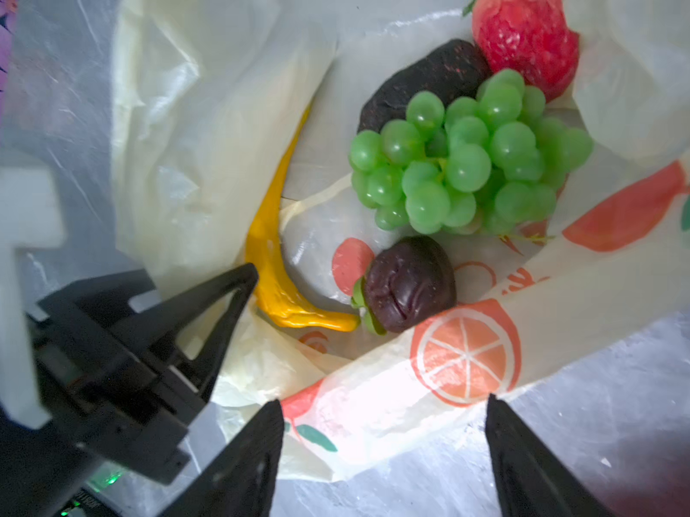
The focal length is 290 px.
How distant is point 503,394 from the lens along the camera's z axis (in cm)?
12.3

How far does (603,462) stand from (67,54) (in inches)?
22.81

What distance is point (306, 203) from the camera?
235 millimetres

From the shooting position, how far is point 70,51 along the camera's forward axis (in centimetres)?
33.2

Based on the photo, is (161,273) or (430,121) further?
(161,273)

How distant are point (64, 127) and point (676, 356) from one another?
56.0 centimetres

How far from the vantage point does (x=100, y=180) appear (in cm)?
32.3

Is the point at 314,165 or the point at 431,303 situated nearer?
the point at 431,303

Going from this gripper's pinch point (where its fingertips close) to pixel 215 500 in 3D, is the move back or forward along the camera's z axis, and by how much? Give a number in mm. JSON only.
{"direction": "back", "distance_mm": 28}

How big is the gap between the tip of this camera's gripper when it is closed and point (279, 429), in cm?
3.3

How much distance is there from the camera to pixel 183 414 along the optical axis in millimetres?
160

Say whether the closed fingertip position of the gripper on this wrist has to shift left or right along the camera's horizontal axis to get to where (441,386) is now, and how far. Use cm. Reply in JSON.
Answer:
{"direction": "right", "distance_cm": 3.4}

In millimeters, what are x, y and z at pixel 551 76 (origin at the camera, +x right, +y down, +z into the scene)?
(111, -91, 143)

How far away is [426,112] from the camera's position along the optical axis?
0.13 metres

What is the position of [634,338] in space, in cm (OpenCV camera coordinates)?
(17.8, 4.7, 16.1)

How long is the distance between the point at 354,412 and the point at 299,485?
0.14m

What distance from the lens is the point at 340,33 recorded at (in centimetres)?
22.1

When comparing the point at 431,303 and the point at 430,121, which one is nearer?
the point at 430,121

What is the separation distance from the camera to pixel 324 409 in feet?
0.53

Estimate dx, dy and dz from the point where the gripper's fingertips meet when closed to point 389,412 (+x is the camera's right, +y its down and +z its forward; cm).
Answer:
(1.2, 2.3, 4.9)

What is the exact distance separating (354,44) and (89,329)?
0.752ft

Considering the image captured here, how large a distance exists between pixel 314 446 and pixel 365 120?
0.582 feet

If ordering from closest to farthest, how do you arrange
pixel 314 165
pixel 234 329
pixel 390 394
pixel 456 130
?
pixel 456 130 < pixel 390 394 < pixel 234 329 < pixel 314 165

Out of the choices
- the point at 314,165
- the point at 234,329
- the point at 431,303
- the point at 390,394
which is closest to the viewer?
the point at 390,394

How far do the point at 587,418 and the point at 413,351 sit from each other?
0.458 feet

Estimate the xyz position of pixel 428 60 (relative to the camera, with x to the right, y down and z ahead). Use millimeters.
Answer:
(47, -104, 157)

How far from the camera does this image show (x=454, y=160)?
0.380ft
